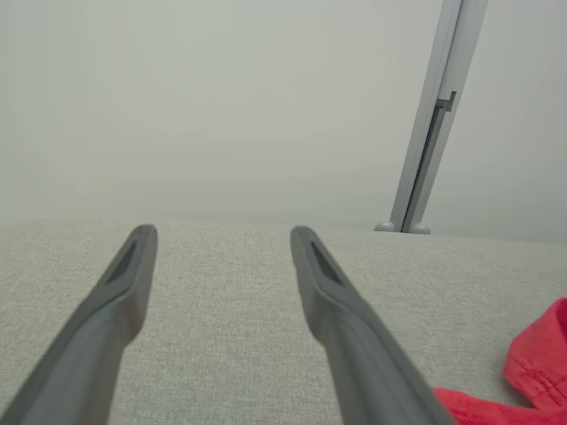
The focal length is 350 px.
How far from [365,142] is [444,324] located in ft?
1.525

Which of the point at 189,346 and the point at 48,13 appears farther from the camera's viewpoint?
the point at 48,13

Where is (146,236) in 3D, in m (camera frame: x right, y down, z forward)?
(-0.037, 0.007, 0.091)

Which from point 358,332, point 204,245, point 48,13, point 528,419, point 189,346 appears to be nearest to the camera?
point 358,332

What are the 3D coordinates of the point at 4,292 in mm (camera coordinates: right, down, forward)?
(-253, 73, 286)

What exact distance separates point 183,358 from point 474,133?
67.5 cm

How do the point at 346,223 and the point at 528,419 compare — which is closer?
the point at 528,419

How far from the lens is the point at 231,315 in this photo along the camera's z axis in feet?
0.930

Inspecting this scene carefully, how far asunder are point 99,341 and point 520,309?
1.181ft

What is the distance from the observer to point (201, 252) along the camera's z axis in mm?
369

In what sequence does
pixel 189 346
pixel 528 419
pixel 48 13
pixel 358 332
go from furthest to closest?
pixel 48 13
pixel 189 346
pixel 528 419
pixel 358 332

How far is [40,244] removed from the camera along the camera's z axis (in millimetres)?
367

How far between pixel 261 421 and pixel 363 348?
6.74 inches

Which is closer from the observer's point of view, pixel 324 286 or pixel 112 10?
pixel 324 286

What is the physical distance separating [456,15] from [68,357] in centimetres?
73.5

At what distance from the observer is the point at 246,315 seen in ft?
0.936

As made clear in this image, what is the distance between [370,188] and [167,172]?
42.1cm

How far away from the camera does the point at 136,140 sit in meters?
0.688

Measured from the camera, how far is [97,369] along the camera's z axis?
6.0 centimetres

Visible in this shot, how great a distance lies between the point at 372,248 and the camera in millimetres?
413

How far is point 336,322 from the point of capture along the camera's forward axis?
7.7cm

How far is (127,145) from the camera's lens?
69.2 centimetres

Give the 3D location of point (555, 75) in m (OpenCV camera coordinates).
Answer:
(0.470, -0.238, 0.660)
